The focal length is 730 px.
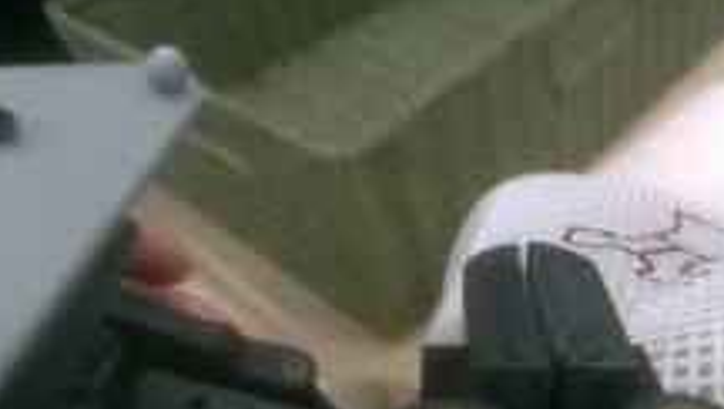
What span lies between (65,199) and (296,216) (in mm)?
275

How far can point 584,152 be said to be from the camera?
42.3 cm

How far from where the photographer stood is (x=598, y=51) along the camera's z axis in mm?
391

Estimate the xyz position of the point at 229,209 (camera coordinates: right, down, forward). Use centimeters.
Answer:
(-7.2, 0.3, 42.2)

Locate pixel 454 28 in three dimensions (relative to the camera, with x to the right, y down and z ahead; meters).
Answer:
(0.073, -0.135, 0.568)

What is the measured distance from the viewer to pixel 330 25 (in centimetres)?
58.2

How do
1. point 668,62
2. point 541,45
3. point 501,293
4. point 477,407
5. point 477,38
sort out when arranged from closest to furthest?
point 477,407
point 501,293
point 541,45
point 668,62
point 477,38

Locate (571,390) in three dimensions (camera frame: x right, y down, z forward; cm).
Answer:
(2.2, 2.0, 7.4)

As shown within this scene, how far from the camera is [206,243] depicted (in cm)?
44.4

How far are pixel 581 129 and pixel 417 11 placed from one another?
0.228 meters

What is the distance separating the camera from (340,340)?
1.223ft

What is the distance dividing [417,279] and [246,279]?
107 millimetres

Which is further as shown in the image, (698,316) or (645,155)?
(645,155)

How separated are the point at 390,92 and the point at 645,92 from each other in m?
0.175

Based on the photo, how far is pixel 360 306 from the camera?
1.208ft

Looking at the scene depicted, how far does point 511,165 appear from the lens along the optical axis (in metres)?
0.377

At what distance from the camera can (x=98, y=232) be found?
0.085m

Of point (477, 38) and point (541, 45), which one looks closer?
point (541, 45)

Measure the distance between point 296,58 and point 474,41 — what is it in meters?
0.135

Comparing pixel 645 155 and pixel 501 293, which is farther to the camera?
pixel 645 155

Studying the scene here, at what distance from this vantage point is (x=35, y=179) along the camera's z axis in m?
0.085

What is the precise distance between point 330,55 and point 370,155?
0.916 feet

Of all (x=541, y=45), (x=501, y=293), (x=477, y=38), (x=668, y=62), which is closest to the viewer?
(x=501, y=293)
